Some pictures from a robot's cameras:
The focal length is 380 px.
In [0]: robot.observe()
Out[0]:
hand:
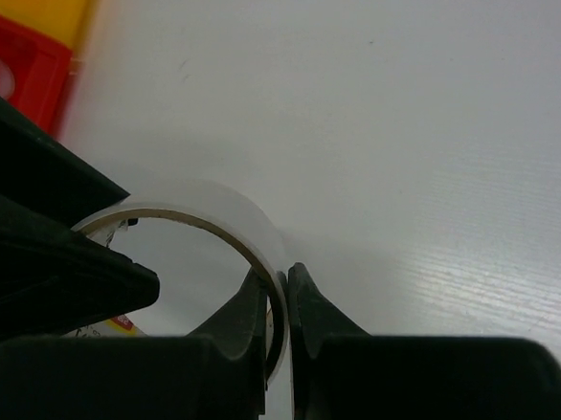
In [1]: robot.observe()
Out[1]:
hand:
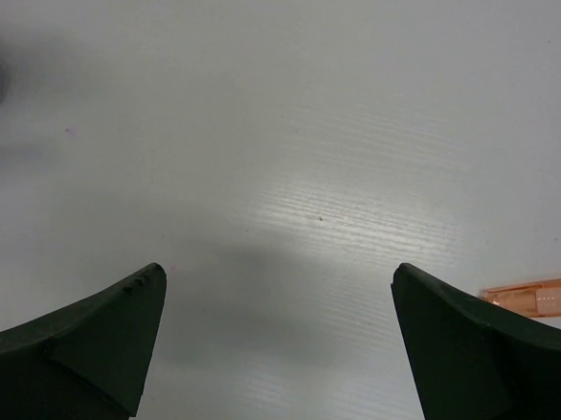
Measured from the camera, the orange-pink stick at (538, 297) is 27.0 centimetres away.
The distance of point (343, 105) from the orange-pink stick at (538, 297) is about 20.1 centimetres.
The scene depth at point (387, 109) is 28.4 centimetres.
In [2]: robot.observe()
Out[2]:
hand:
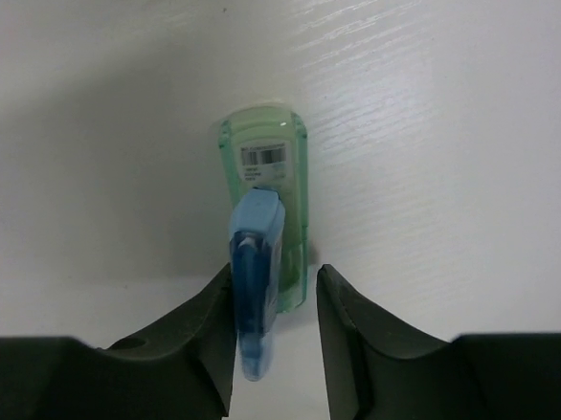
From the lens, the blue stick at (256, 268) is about 10.4 centimetres away.
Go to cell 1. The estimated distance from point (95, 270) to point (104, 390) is 19.9 centimetres.
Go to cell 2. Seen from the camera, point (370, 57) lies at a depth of 11.2 centimetres.
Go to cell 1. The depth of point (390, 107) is 28.5 centimetres.
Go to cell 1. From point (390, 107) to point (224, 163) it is 13.2 centimetres.
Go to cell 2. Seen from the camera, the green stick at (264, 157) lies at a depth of 11.2 centimetres.
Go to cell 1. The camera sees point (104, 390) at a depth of 9.6 centimetres.
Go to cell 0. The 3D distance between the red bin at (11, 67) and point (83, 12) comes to 9.7 centimetres.
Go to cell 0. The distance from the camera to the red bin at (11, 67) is 39.3 centimetres.
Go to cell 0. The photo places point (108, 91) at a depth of 38.7 centimetres.
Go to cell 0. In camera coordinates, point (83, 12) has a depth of 39.6 centimetres.
